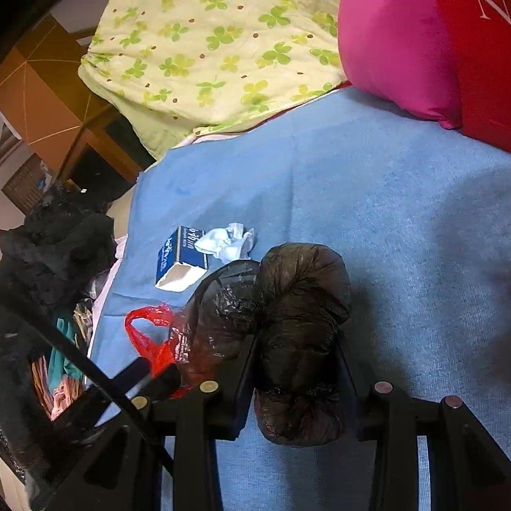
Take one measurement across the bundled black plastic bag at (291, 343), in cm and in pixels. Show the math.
Real span ≈ 3.5 cm
Opposite edges: (259, 343), (334, 345)
Apparent span = √((334 − 259)² + (345 − 343)²) = 75 px
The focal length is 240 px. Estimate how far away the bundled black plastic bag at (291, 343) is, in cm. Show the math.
Depth = focal length × real span / apparent span = 240 × 3.5 / 75 = 11.2 cm
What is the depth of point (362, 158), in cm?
24.5
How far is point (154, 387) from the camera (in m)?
0.124
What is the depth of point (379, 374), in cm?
13.6
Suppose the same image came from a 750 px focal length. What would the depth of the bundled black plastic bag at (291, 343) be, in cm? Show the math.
Depth = focal length × real span / apparent span = 750 × 3.5 / 75 = 35.0 cm
